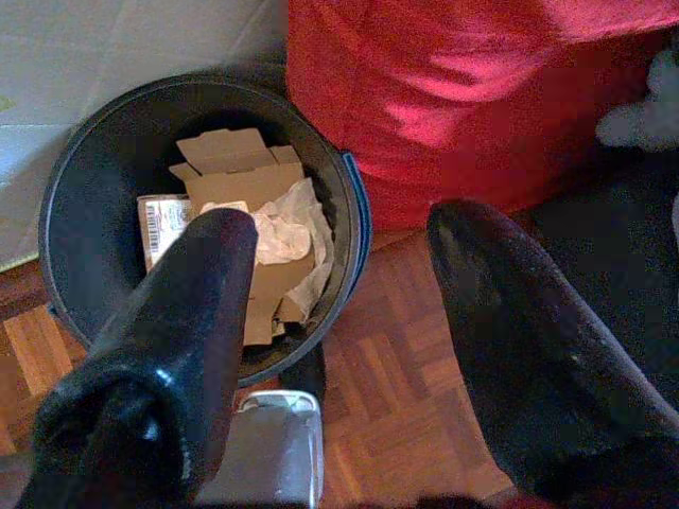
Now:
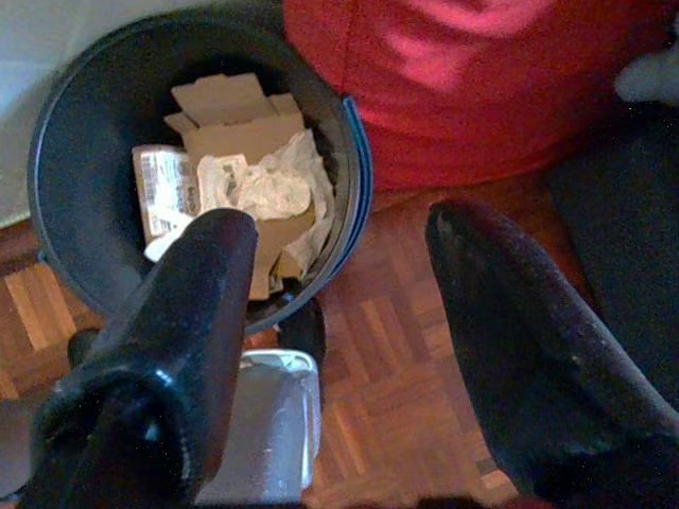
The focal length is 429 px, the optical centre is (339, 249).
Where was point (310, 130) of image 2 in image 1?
[309, 179]
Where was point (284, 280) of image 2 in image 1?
[286, 324]
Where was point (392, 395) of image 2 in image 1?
[392, 433]
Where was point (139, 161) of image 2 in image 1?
[144, 210]
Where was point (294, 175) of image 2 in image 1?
[294, 221]
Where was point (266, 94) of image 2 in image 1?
[268, 146]
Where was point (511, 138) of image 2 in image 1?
[501, 182]
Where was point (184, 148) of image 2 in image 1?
[186, 195]
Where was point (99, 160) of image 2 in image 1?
[105, 211]
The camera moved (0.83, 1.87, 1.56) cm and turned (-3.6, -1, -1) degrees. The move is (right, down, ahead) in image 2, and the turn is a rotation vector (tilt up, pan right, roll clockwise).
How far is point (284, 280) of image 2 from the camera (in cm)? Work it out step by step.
In image 1: (286, 324)
Lens distortion: small
Corrected for the turn = (286, 324) rotated by (3.6, 1, 1) degrees = (293, 296)
Shift in y = 296 - 280 = 16 px
Pixels from centre = 296 - 249 = 47 px
Depth = (focal length * move down - pixels from centre * move ahead) / shift = (429 * 1.87 - 47 * 1.56) / 16 = (802.23 - 73.32) / 16 = 728.91 / 16 = 45.6 cm
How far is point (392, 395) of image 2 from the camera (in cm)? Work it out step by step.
In image 1: (392, 433)
Lens distortion: small
Corrected for the turn = (392, 433) rotated by (3.6, 1, 1) degrees = (395, 403)
Shift in y = 403 - 395 = 8 px, too small to triangulate
Estimated depth ~ 64.4 cm
